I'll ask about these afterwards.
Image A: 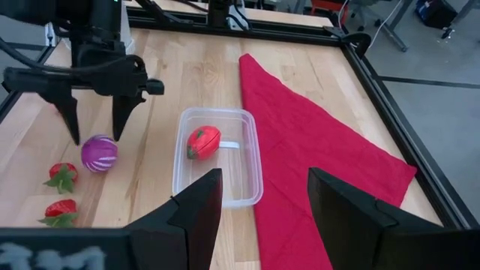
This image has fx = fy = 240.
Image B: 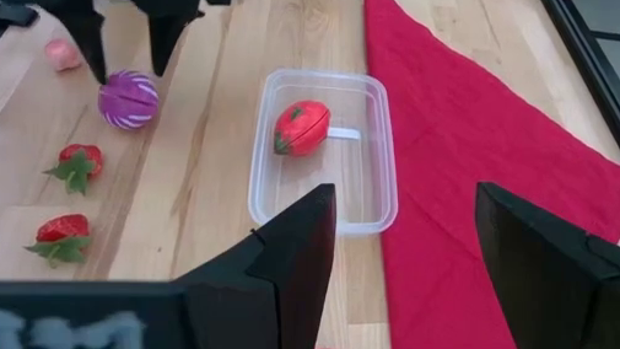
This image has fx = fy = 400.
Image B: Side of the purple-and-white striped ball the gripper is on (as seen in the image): right
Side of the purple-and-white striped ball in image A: left.
